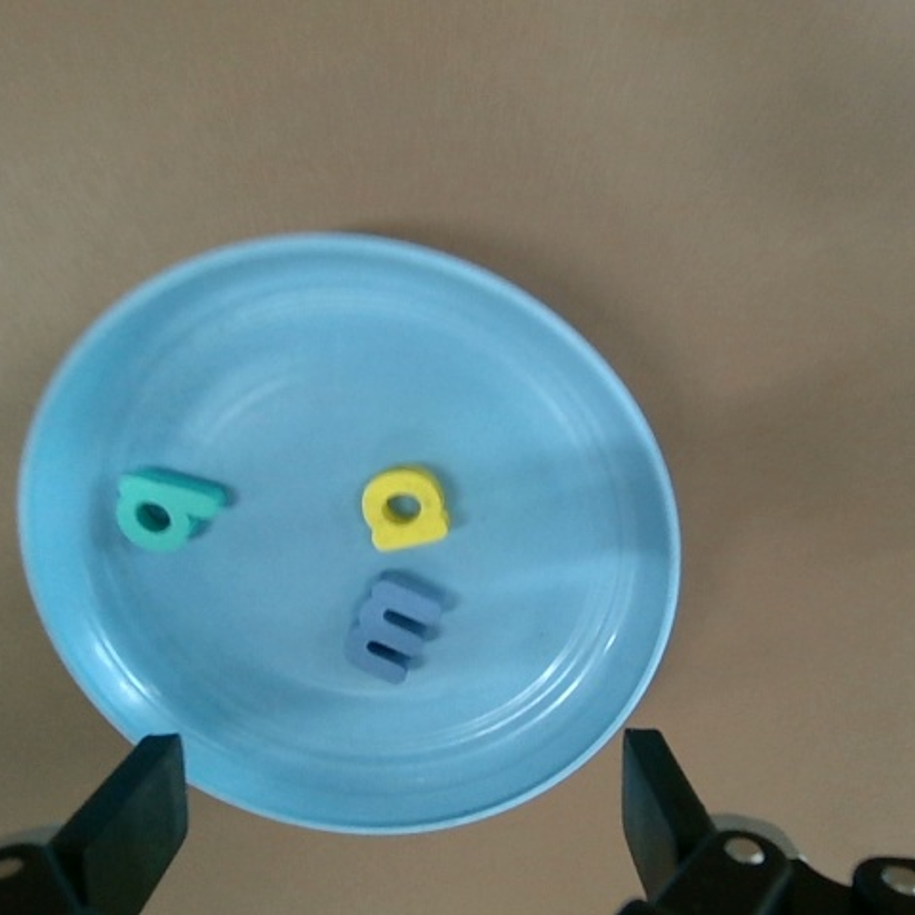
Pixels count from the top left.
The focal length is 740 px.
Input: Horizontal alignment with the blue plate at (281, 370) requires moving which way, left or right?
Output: left
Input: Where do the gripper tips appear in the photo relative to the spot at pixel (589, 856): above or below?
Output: above
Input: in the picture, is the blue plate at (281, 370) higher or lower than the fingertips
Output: higher
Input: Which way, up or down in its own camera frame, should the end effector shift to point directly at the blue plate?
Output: up
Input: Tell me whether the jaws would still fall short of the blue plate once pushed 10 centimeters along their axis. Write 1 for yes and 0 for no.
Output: 0
